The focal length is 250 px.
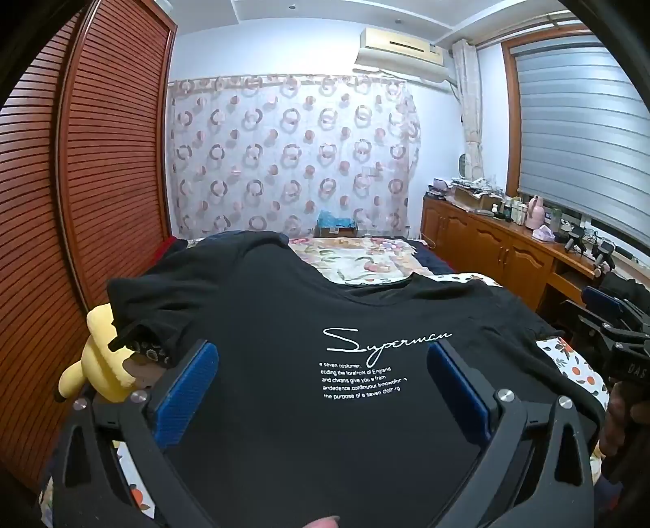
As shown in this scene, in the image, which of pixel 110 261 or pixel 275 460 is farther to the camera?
pixel 110 261

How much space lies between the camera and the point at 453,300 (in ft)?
1.336

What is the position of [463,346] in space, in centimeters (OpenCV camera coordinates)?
(19.6, 10.6, 29.6)

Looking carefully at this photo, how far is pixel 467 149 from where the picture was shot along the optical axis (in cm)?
178.5

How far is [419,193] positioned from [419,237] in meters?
0.443

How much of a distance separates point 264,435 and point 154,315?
0.167m

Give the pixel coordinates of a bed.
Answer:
[568,357]

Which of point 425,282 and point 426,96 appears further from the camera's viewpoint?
point 426,96

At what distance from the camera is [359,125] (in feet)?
6.219

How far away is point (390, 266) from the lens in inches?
49.57

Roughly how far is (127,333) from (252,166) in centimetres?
200.1

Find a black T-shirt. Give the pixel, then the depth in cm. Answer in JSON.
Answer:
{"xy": [285, 386], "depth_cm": 23.8}

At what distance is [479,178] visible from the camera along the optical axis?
1761 mm

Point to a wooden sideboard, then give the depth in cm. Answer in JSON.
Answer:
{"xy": [495, 243], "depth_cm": 136.7}

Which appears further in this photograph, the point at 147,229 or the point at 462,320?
the point at 147,229

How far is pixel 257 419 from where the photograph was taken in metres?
0.199

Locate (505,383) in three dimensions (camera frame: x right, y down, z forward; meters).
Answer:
(0.222, 0.138, 0.219)

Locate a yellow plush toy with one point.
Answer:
[97, 365]

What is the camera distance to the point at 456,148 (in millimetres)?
2049

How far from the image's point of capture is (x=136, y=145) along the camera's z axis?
0.760 m

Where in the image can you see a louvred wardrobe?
[102,162]

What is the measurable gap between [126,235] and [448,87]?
284.8cm

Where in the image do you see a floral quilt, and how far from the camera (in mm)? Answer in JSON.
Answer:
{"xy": [357, 260], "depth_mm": 1324}
